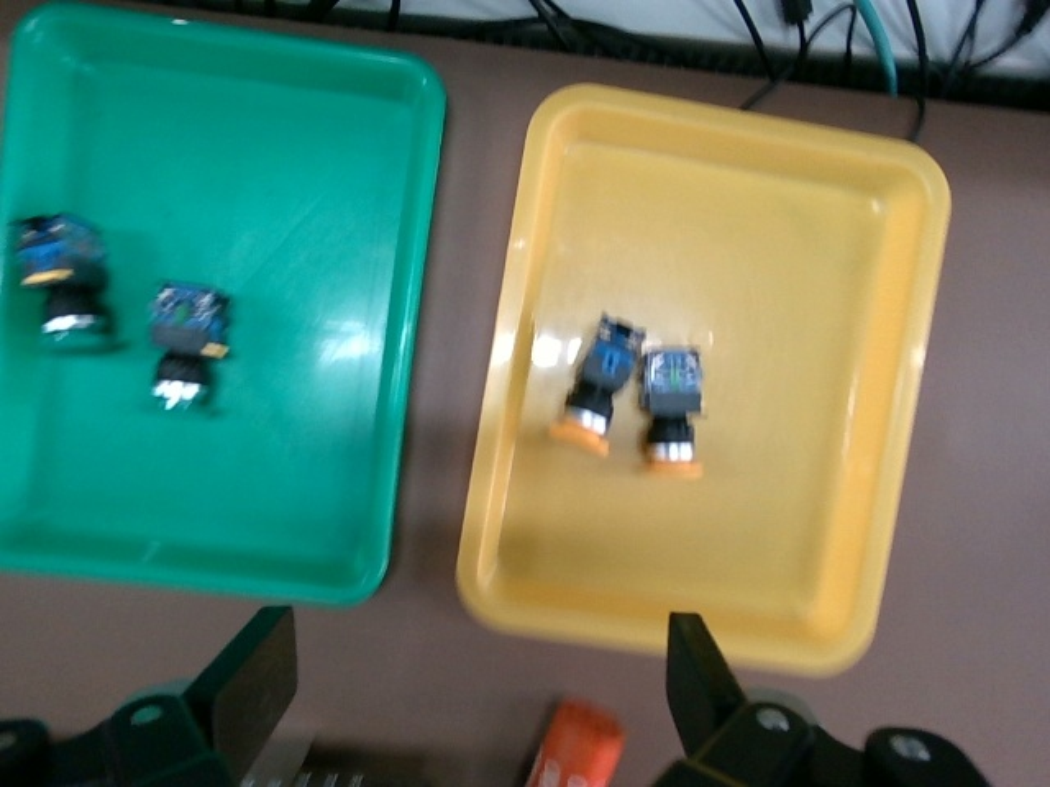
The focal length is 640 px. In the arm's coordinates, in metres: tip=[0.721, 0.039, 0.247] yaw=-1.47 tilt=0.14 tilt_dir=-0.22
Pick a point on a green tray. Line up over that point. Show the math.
Green tray: at (253, 164)
Going straight down, the gripper lands at: (492, 498)
Offset right in the image ≈ -0.148 m
Offset up in the image ≈ 0.213 m
Image right, in the arm's axes = (cos(yaw), sin(yaw)) = (cos(-1.47), sin(-1.47)) = (0.101, -0.995)
Image up, in the arm's axes = (-sin(yaw), cos(yaw)) = (0.995, 0.101)
Move = offset right * image right + offset up * image up = -0.148 * (0.101, -0.995) + 0.213 * (0.995, 0.101) = (0.197, 0.169) m
Target = tip + move = (0.721, 0.039) + (0.197, 0.169) = (0.918, 0.208) m
Distance to move = sqrt(0.197^2 + 0.169^2) = 0.260 m
Lined up before moving (within 0.02 m)? 0.260 >= 0.02, so no
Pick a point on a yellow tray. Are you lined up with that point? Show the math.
Yellow tray: at (771, 245)
Going straight down, the gripper lands at: (492, 498)
Offset right in the image ≈ 0.186 m
Offset up in the image ≈ 0.161 m
Image right, in the arm's axes = (cos(yaw), sin(yaw)) = (cos(-1.47), sin(-1.47)) = (0.101, -0.995)
Image up, in the arm's axes = (-sin(yaw), cos(yaw)) = (0.995, 0.101)
Move = offset right * image right + offset up * image up = 0.186 * (0.101, -0.995) + 0.161 * (0.995, 0.101) = (0.179, -0.169) m
Target = tip + move = (0.721, 0.039) + (0.179, -0.169) = (0.900, -0.130) m
Distance to move = sqrt(0.179^2 + (-0.169)^2) = 0.246 m
Lined up (within 0.02 m)? 0.246 >= 0.02, so no
